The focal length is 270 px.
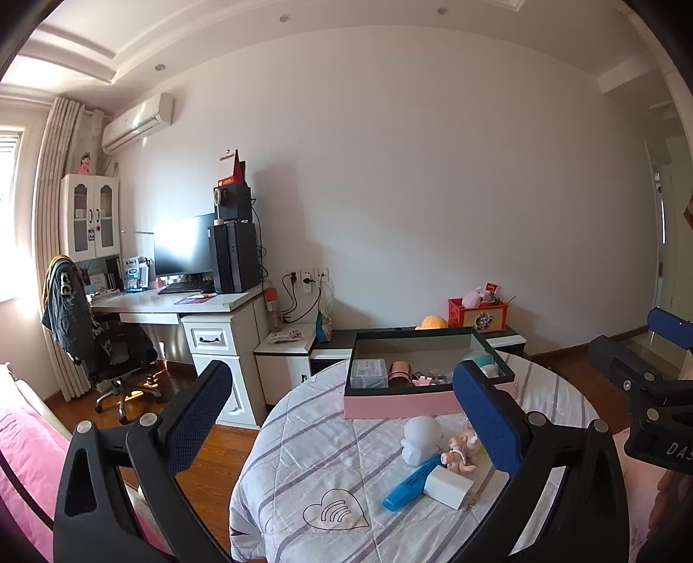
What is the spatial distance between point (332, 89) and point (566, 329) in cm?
241.6

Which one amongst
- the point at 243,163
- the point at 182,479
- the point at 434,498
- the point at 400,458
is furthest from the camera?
the point at 243,163

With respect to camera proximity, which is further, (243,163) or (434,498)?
(243,163)

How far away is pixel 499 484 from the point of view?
202 millimetres

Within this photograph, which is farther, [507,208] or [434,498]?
[507,208]

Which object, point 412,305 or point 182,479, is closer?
point 182,479

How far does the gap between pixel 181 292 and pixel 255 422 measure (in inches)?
34.98

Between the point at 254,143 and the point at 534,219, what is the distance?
191.7 centimetres

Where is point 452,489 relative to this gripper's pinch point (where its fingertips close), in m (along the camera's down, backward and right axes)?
(0.173, -0.064, 0.115)

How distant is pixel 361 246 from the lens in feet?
5.047

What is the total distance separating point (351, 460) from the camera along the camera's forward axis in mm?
290

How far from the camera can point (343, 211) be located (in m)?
1.516

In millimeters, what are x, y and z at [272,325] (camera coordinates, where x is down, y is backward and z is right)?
(239, -1534, -401)

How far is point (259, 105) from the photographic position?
56.77 inches

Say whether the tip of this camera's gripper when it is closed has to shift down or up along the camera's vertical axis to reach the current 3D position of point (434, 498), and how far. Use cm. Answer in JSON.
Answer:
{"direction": "down", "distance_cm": 20.1}

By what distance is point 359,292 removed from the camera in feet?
5.196

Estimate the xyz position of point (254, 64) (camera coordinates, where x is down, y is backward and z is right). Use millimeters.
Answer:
(-1616, -1381, -630)

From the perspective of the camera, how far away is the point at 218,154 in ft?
4.995

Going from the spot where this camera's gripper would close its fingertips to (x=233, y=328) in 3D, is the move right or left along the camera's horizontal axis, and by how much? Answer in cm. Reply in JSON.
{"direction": "left", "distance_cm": 48.2}

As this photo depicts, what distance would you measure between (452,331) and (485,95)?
1.747 meters

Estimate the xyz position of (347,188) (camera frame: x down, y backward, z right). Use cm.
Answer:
(-56.6, -149.0, 4.0)

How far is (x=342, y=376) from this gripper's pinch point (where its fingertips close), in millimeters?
412

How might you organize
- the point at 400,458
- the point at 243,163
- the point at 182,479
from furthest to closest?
the point at 243,163 → the point at 182,479 → the point at 400,458

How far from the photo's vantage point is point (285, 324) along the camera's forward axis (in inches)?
62.92

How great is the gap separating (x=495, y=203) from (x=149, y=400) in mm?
2693

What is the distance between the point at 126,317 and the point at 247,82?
175.9 cm

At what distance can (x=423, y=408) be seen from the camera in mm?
364
